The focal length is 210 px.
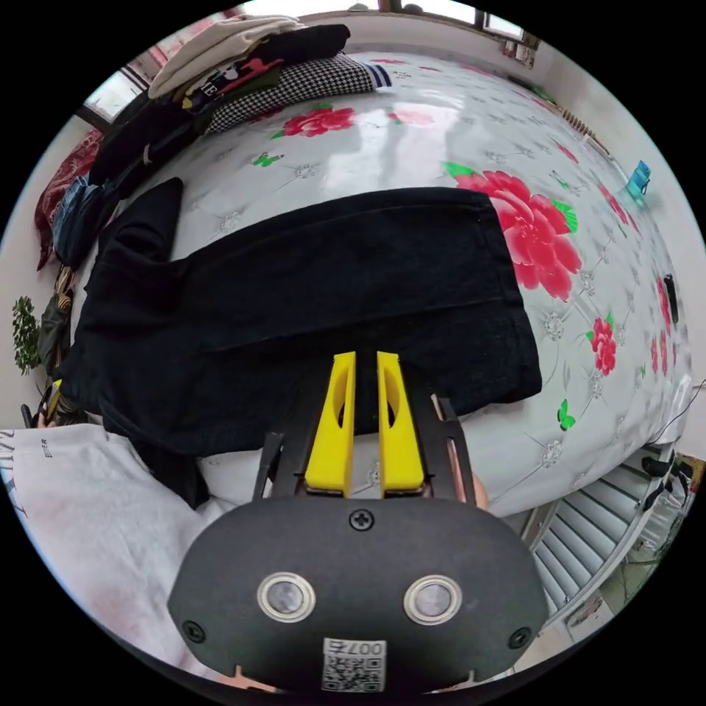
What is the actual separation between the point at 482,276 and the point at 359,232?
0.371 ft

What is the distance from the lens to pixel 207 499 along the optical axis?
0.548 feet

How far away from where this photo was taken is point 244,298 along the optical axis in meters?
0.170

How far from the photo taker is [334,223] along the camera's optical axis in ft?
0.509

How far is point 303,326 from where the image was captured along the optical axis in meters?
0.163

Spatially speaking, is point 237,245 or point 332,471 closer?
point 332,471

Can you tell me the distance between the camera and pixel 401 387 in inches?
3.62

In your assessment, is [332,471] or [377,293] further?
[377,293]

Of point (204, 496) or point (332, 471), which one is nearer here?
point (332, 471)

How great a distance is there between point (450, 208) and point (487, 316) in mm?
106

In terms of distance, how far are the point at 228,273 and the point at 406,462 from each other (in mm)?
211

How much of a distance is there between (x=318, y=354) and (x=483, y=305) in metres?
0.146

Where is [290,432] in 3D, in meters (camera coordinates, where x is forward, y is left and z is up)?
(0.074, 0.024, -0.027)

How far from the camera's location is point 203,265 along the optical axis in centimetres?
16.9

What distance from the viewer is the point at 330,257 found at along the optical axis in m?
0.162

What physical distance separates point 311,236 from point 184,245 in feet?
0.624

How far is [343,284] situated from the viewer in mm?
161

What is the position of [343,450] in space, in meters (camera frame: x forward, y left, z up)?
(0.069, 0.004, -0.031)

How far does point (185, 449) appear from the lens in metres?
0.165

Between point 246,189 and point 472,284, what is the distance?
281 millimetres

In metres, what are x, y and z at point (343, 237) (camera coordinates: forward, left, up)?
(0.158, 0.009, 0.104)
